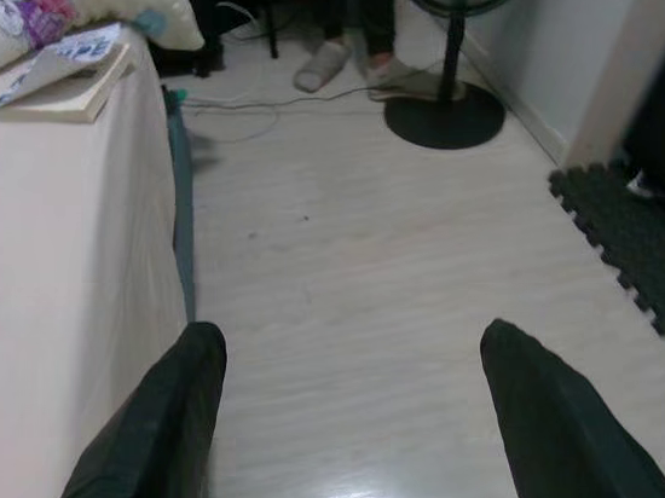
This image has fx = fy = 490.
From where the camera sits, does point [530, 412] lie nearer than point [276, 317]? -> yep
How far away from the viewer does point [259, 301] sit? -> 984 mm
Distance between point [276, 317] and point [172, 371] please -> 888 mm
